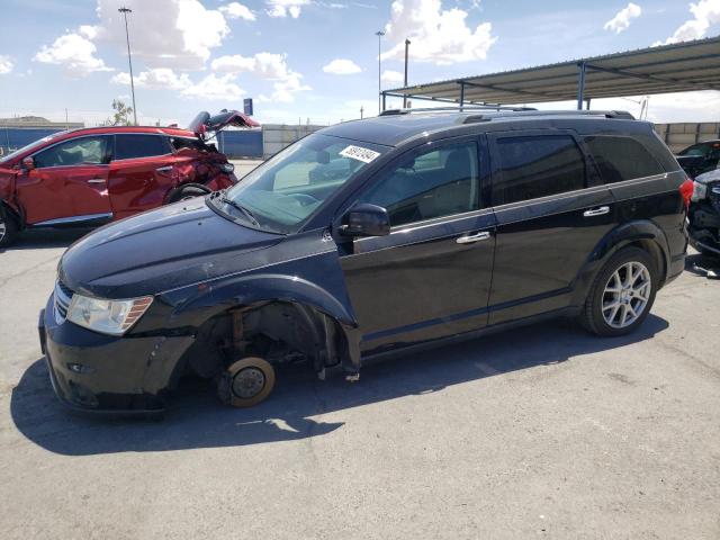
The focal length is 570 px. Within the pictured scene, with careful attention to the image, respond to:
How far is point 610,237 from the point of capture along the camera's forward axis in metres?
4.28

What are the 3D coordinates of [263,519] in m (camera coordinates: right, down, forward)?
(-0.42, 1.09, 2.50)

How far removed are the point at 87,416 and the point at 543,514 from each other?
2.38 meters

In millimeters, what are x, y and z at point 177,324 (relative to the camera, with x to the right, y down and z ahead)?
(-961, 287, 2990)

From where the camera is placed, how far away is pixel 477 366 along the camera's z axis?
4086 millimetres

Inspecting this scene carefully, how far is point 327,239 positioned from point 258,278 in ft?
1.60

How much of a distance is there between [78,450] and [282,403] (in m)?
1.13

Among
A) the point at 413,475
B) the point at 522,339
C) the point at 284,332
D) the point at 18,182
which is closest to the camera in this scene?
the point at 413,475

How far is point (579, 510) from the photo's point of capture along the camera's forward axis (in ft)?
8.44

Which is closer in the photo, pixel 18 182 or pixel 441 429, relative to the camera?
pixel 441 429

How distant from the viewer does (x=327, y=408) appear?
11.4 feet

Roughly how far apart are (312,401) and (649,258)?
2964 millimetres

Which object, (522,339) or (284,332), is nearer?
(284,332)

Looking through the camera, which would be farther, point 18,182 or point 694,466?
point 18,182

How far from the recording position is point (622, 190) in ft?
14.3

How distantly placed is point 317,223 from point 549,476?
72.6 inches

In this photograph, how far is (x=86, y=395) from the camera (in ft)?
9.95

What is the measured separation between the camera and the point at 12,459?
2.90 metres

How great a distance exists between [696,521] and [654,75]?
661 inches

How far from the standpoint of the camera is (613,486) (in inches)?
108

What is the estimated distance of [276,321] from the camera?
3.37 metres

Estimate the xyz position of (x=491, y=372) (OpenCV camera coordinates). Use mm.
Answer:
(915, 719, 3973)

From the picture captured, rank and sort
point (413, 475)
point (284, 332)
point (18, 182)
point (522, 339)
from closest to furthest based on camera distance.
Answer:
point (413, 475), point (284, 332), point (522, 339), point (18, 182)
